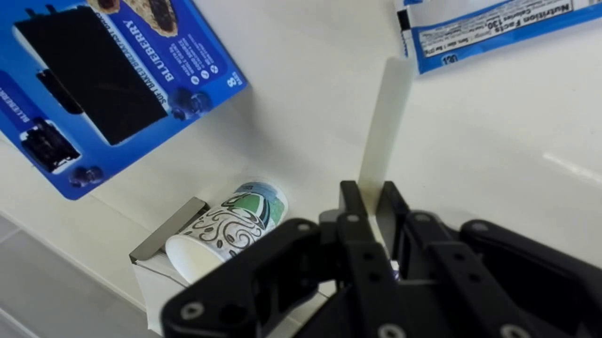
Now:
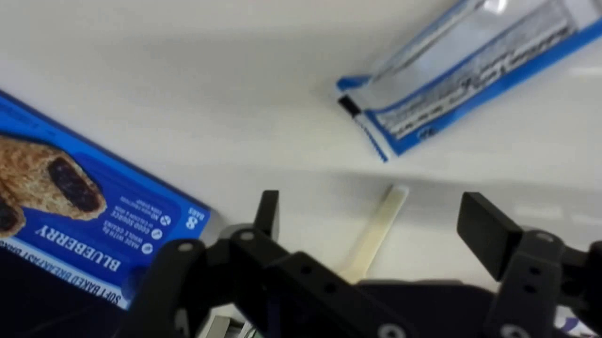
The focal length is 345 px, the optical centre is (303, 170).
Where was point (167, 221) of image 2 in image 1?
[215, 70]
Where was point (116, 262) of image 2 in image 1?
[171, 76]
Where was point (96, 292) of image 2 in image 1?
[150, 87]
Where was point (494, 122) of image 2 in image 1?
[495, 73]
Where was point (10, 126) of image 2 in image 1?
out of view
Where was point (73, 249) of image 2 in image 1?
[145, 49]
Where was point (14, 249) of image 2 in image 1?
[105, 24]
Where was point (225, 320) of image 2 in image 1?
[200, 203]
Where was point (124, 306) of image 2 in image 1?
[166, 109]
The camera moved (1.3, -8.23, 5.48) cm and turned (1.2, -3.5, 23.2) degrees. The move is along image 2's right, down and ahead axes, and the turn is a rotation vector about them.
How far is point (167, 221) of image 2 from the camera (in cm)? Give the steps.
In image 1: (215, 70)
Lens distortion: small
Without the rotation = (215, 70) rotated by (-1.2, 3.5, -23.2) degrees = (207, 117)
Shift in y = 117 - 221 = -104 px
Pixels from centre = 117 - 170 = -53 px
Depth = (focal length * move down - pixels from centre * move ahead) / shift = (345 * (-8.23) - (-53) * 5.48) / (-104) = (-2839.35 - (-290.44)) / (-104) = -2548.91 / (-104) = 24.5 cm
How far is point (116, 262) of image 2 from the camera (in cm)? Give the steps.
In image 1: (171, 76)
Lens distortion: small
Without the rotation = (171, 76) rotated by (-1.2, 3.5, -23.2) degrees = (171, 139)
Shift in y = 139 - 262 = -123 px
Pixels from centre = 139 - 170 = -31 px
Depth = (focal length * move down - pixels from centre * move ahead) / shift = (345 * (-8.23) - (-31) * 5.48) / (-123) = (-2839.35 - (-169.88)) / (-123) = -2669.47 / (-123) = 21.7 cm
